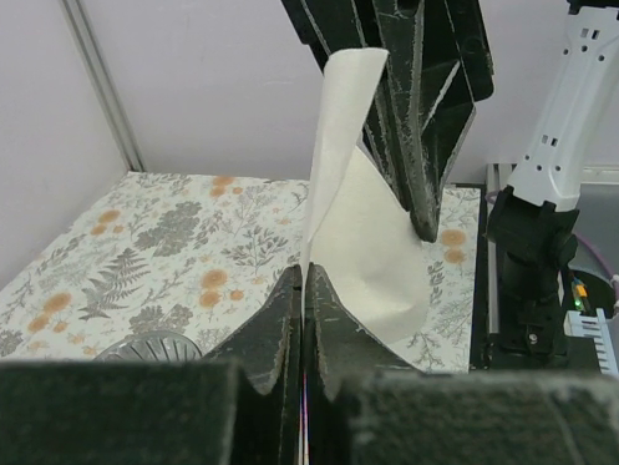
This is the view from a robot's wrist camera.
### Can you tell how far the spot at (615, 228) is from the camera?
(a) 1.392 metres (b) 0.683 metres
(b) 0.683 metres

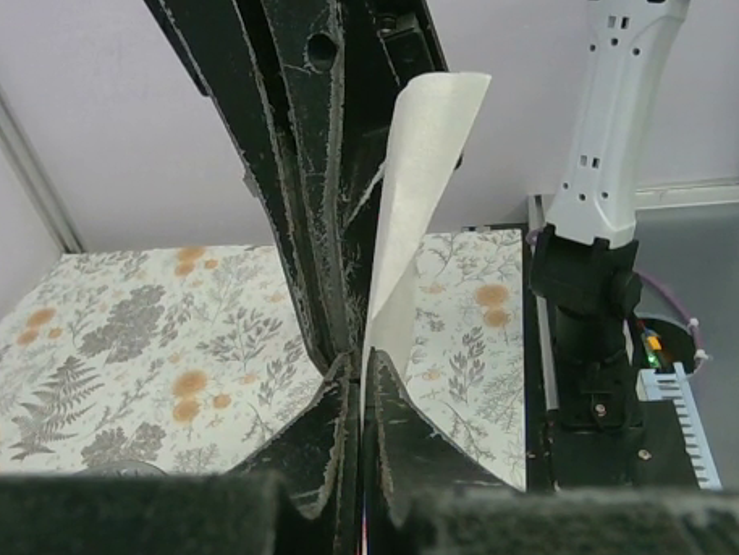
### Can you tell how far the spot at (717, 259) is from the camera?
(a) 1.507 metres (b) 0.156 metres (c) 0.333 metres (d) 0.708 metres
(d) 0.708 metres

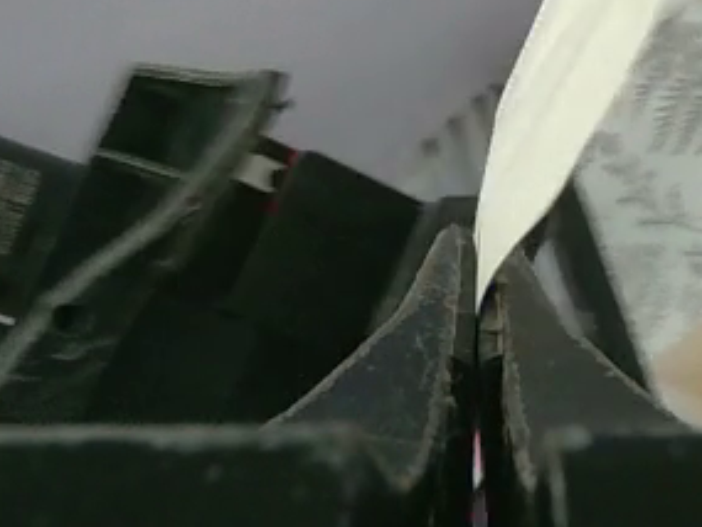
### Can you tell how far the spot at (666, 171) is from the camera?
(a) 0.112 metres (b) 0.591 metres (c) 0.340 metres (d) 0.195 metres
(b) 0.591 metres

